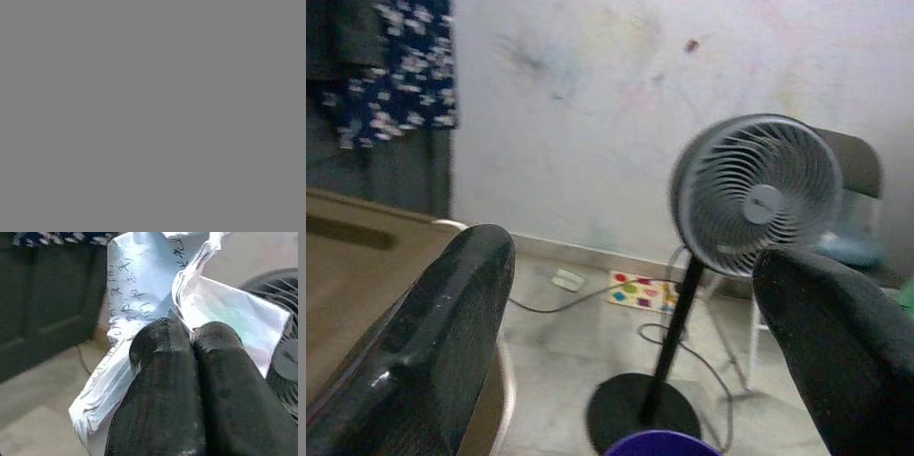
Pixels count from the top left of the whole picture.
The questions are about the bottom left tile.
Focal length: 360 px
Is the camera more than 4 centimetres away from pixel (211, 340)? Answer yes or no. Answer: Yes.
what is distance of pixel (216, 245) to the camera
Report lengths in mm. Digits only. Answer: 112
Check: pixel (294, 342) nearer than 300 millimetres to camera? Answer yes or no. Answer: No.
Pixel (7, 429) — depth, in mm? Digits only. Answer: 1058
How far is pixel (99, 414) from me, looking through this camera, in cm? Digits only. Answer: 10.6
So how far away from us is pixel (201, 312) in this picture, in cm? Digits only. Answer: 13.0
